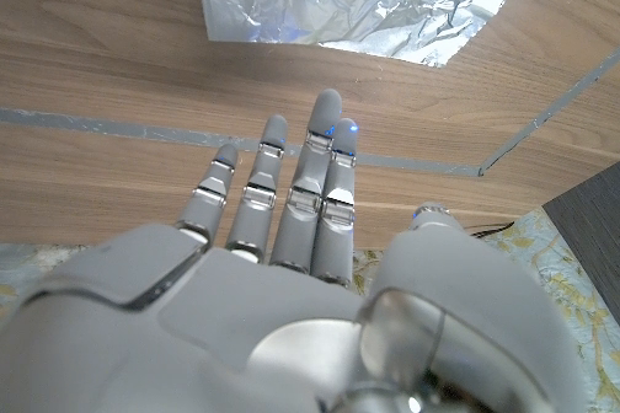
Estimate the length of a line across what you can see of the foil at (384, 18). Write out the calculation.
Actual size ≈ 21.7 cm
Opposite edges: (206, 18), (490, 18)
Size in pixels = 490 − 206 = 284 px
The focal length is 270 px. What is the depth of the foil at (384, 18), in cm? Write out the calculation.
Depth = focal length × actual size ÷ size in pixels = 270 × 21.7 ÷ 284 = 20.6 cm
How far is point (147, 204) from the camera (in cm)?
37.4
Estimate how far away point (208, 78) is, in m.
0.236
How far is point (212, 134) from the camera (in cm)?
28.6
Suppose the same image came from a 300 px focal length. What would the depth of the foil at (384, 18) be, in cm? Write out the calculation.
Depth = focal length × actual size ÷ size in pixels = 300 × 21.7 ÷ 284 = 22.9 cm
